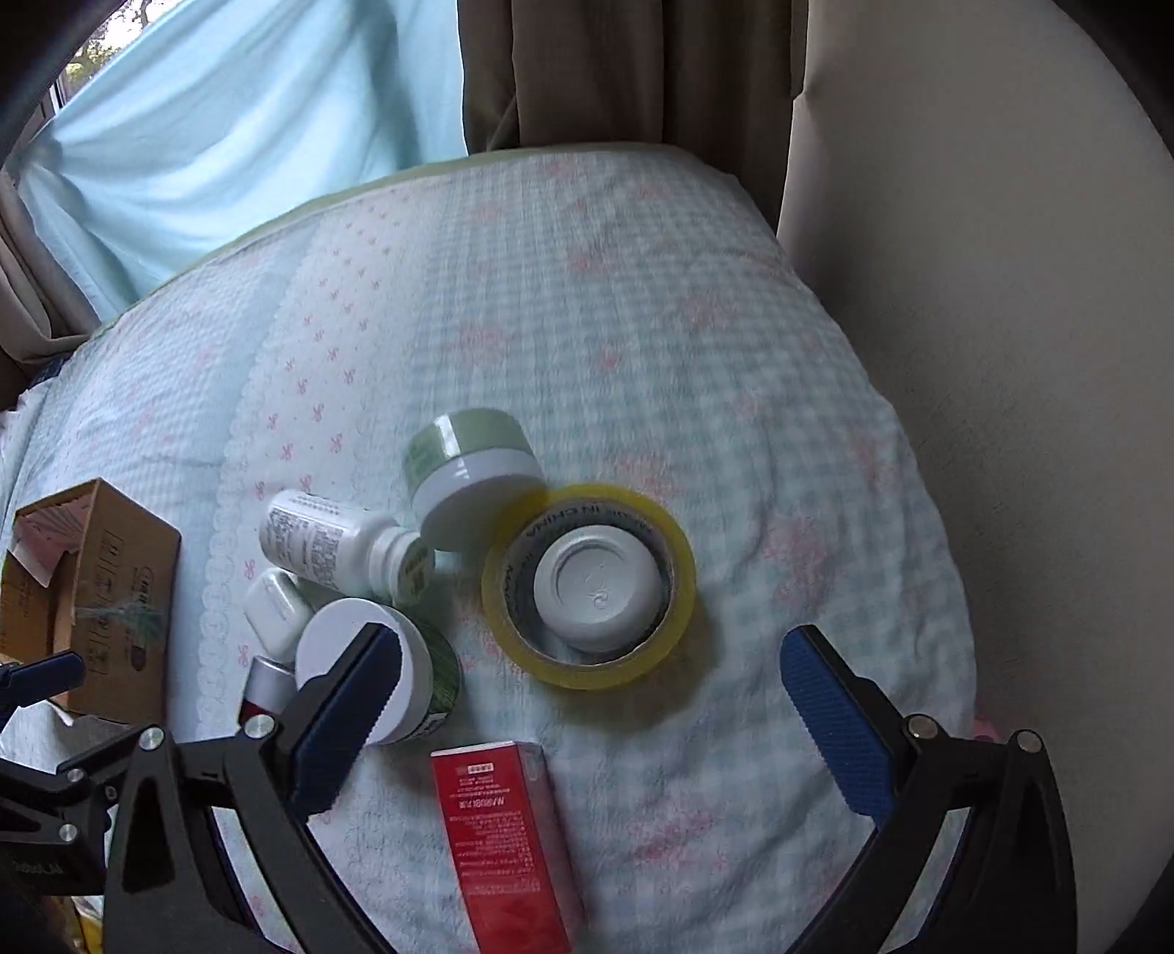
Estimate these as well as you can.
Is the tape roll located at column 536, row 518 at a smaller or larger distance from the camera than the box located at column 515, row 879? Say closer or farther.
farther
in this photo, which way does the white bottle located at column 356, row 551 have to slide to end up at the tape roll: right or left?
right
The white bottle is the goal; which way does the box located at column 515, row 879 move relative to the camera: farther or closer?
farther
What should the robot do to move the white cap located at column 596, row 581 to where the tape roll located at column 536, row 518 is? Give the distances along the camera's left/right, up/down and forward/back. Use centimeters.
left: 2.8cm; up: 2.6cm; forward: 2.0cm
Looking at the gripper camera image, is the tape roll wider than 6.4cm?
yes
